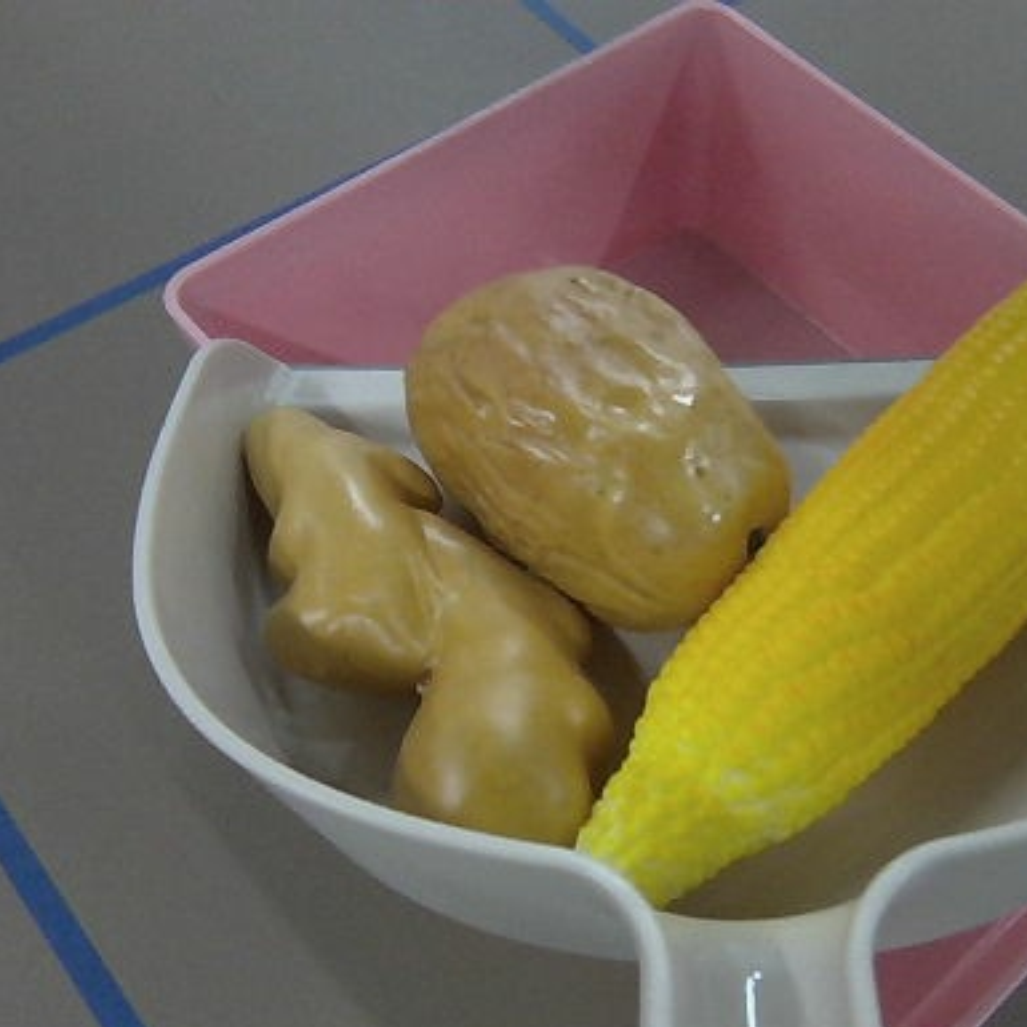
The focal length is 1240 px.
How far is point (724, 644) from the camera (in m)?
0.198
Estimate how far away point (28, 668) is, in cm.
43.0
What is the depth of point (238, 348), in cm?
23.8
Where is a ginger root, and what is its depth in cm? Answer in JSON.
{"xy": [401, 601], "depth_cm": 21.2}
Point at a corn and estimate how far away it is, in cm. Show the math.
Pixel: (1001, 468)
Edges: (830, 470), (1007, 641)
Size in pixels = sqrt((1007 - 830)^2 + (641 - 470)^2) = 246 px
Actual size ≈ 4.2 cm
Distance from the camera = focal length * actual size / size in pixels = 1240 * 4.2 / 246 = 21.2 cm
